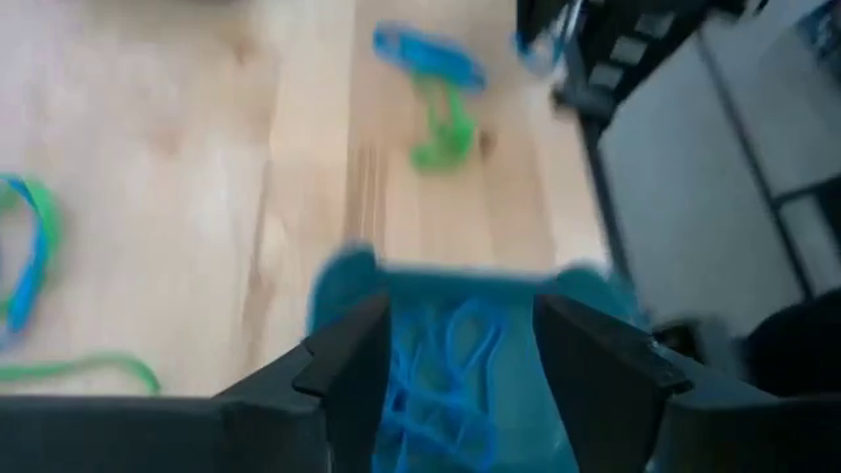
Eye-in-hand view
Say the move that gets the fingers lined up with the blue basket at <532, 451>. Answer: Right 5cm / down 12cm
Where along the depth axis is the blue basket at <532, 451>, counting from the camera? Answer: ~22cm
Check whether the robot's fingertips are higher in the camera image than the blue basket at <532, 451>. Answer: Yes
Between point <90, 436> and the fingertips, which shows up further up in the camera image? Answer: The fingertips
